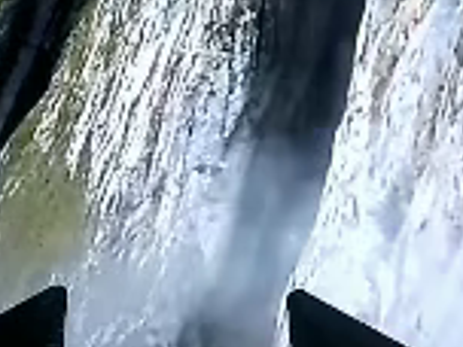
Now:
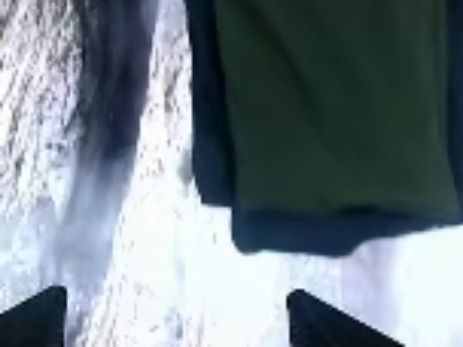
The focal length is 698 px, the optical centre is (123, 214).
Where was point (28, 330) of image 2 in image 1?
on the gripper
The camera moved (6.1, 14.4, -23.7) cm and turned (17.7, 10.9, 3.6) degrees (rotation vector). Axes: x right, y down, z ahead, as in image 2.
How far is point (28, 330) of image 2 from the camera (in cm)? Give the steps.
In image 1: it moves with the camera, so can't triangulate
Depth by eye ≈ 15.7 cm
